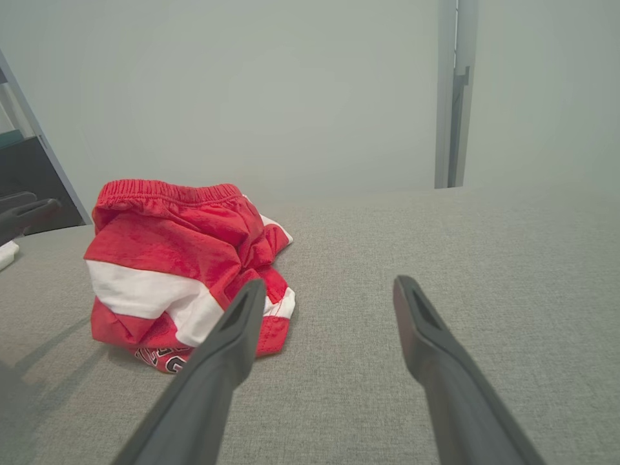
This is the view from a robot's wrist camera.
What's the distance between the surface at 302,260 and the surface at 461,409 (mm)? Approximately 268 mm.
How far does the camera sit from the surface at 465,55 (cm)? Somewhere near 62.4 cm.
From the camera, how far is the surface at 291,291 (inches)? Estimated at 10.4 in.
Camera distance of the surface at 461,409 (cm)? Depth: 6.0 cm.
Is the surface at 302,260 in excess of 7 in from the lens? yes
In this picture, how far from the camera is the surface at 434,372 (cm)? 7.1 cm from the camera.
